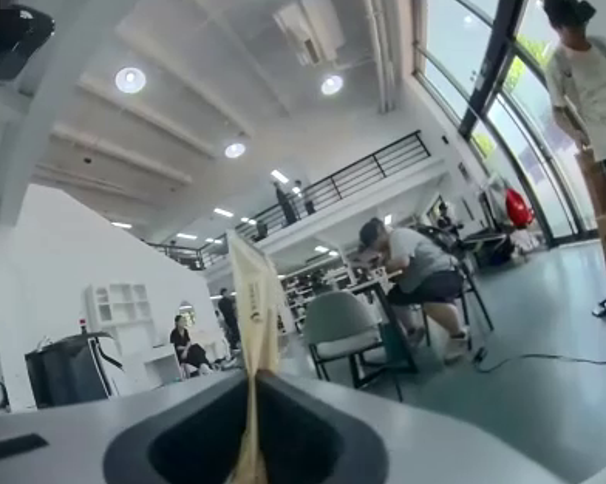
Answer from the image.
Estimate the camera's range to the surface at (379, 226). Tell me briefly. It's about 1.96 m away.
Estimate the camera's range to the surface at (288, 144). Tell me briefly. It's about 6.95 m away.
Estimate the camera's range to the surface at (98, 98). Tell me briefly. It's about 3.64 m away.
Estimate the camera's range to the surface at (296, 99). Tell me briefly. It's about 6.35 m away.
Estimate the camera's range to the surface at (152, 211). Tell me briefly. It's about 8.14 m away.
